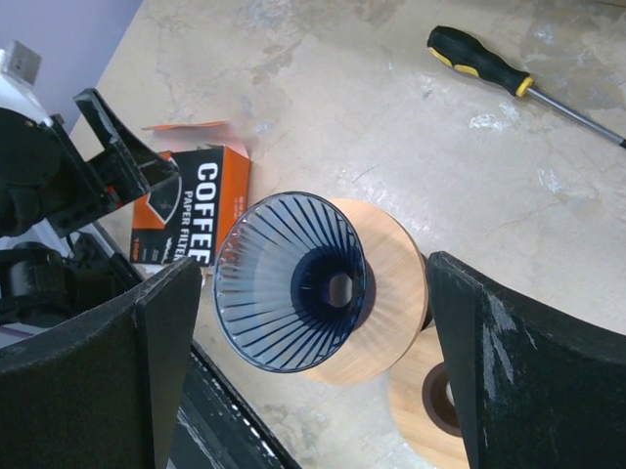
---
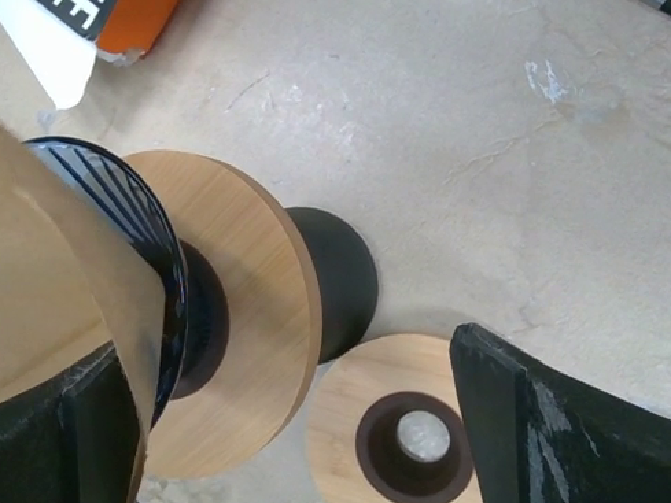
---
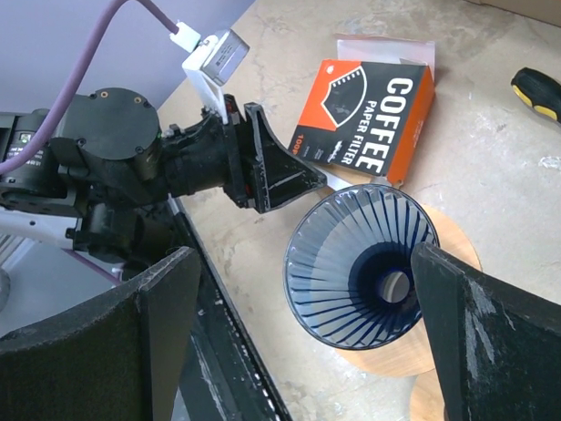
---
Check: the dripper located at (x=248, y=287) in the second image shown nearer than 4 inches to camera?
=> no
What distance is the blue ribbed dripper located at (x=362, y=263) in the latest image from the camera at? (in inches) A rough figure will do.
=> The camera is 11 inches from the blue ribbed dripper located at (x=362, y=263) in the latest image.
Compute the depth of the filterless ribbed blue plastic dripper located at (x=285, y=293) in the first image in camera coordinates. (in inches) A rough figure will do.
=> Approximately 11 inches.
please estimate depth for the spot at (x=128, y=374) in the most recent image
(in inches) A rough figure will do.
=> It's about 4 inches away.
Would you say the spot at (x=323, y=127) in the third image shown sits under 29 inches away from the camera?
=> yes
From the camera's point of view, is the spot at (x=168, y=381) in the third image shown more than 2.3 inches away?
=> yes
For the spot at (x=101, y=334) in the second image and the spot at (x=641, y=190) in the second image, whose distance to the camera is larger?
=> It's the spot at (x=641, y=190) in the second image.
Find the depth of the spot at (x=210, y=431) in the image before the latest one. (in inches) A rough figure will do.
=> I'd estimate 8 inches.
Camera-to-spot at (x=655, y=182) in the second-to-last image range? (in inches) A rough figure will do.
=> I'd estimate 11 inches.
